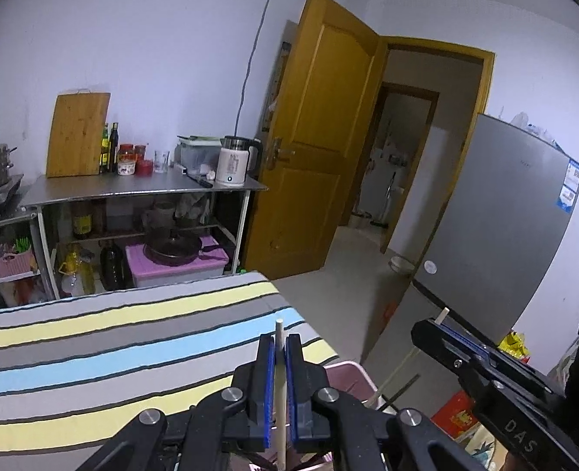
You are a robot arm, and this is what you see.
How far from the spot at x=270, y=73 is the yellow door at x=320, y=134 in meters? 0.55
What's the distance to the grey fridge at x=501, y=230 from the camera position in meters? 0.74
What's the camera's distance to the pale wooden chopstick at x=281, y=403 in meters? 0.11
